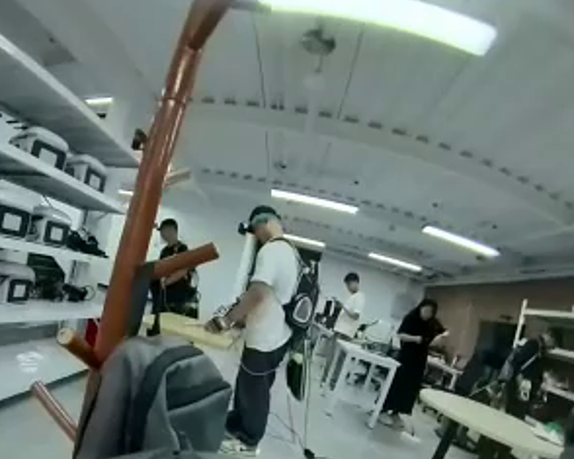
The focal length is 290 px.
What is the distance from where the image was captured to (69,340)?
0.171 meters

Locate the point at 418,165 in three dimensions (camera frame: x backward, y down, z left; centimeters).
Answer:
(-362.7, -75.7, -151.4)

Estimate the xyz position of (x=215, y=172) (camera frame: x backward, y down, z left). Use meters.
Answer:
(-5.037, -0.985, 1.148)

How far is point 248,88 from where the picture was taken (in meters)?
2.863

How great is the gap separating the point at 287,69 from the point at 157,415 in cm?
281.3

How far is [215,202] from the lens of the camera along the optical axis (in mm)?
5856

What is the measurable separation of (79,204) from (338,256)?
5.425m

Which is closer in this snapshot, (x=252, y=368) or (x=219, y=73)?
(x=252, y=368)

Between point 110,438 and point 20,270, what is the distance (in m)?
1.729

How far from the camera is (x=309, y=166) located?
428.6cm

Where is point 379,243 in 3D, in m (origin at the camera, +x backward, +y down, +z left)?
(-6.566, 0.241, -1.929)

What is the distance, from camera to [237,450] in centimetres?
155.1

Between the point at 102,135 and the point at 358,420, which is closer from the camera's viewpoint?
the point at 102,135

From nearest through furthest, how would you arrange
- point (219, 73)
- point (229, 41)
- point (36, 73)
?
point (36, 73), point (229, 41), point (219, 73)

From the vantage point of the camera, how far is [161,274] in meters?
0.268

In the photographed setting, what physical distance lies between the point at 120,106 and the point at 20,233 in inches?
70.92

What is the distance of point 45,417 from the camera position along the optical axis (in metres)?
1.034

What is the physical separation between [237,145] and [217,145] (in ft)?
0.931

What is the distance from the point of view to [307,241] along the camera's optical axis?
649.2 centimetres

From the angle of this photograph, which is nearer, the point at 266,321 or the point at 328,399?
the point at 266,321

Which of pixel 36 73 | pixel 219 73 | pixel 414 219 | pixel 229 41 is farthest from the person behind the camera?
pixel 414 219

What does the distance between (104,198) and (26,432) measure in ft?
5.154

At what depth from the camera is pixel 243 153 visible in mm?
4191
